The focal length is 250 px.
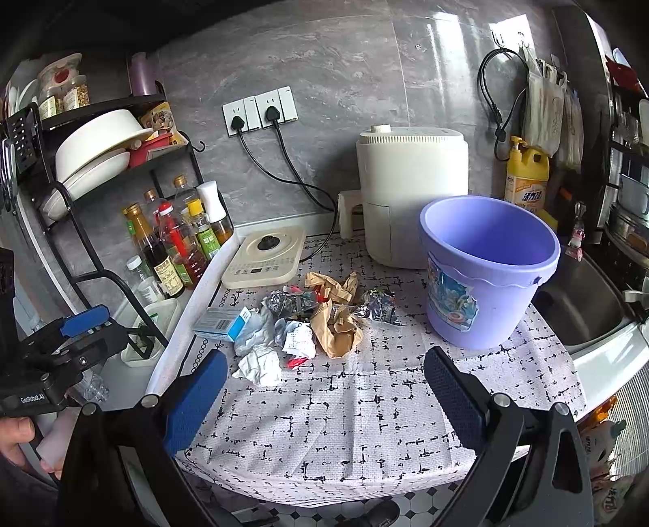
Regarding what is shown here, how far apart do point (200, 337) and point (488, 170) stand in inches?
31.12

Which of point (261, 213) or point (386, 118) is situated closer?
point (386, 118)

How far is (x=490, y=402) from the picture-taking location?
2.50 inches

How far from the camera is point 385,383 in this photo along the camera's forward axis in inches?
11.70

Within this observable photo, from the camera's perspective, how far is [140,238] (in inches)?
17.44

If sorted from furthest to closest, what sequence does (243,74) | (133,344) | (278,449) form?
(243,74) > (133,344) > (278,449)

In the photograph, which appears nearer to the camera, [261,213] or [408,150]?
[408,150]

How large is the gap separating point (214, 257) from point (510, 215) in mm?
621

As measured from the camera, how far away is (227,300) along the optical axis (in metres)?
0.494

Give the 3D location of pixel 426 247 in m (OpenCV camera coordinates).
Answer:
(0.115, -0.034, 0.265)

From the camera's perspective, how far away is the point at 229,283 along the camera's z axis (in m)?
0.498

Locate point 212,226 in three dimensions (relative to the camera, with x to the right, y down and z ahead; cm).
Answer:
(-28.7, -13.1, 58.6)

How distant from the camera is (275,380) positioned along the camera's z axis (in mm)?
321

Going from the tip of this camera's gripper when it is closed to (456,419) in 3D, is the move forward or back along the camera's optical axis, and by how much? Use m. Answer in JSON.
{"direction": "back", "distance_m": 0.055}

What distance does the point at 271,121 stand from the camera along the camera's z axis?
1.579 ft

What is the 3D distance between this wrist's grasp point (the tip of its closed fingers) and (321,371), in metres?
0.220

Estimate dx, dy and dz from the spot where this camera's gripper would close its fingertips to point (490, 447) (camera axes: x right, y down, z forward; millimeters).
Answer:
(45, 10, -84)

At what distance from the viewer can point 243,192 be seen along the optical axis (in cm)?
61.2

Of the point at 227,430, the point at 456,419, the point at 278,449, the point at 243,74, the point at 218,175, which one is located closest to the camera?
the point at 456,419

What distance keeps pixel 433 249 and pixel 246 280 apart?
368 millimetres

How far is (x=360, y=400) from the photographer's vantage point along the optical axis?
11.10 inches

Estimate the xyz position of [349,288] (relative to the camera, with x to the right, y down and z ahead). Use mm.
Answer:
(42, 18, 427)

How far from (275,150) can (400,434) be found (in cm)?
61.2

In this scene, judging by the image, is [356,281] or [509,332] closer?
[509,332]

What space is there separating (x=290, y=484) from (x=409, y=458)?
141mm

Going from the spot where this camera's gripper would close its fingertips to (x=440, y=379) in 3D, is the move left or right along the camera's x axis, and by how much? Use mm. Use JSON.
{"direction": "right", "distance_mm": 49}

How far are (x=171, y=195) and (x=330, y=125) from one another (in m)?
0.483
